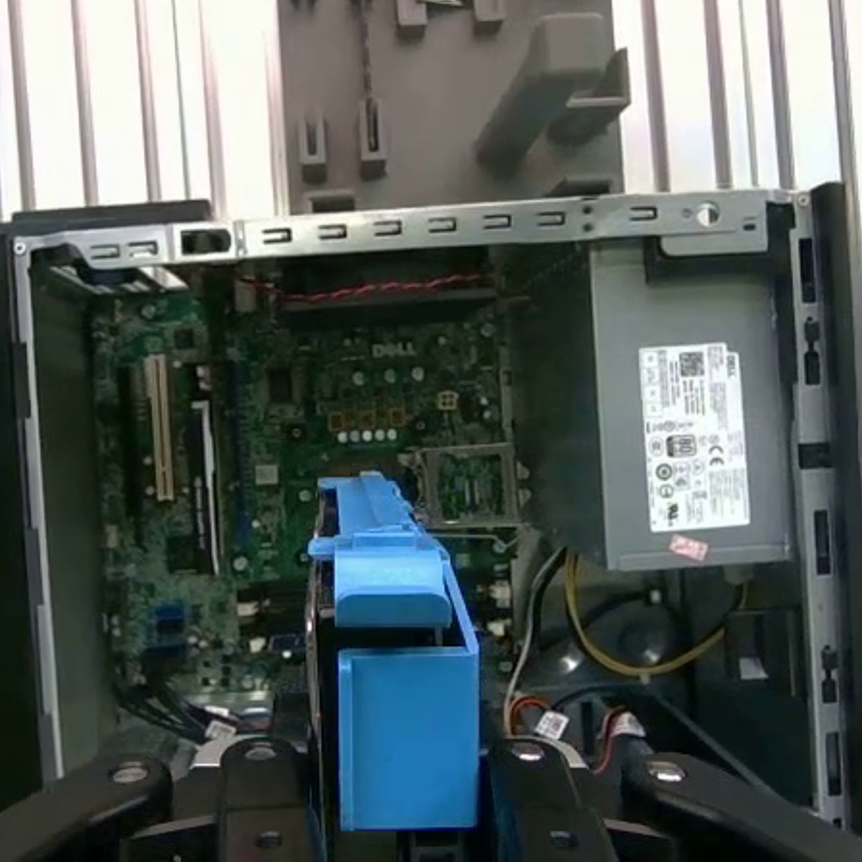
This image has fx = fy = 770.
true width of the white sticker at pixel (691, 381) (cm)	4.2
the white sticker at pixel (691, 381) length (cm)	7.7
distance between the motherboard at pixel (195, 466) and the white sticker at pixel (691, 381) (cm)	23.6
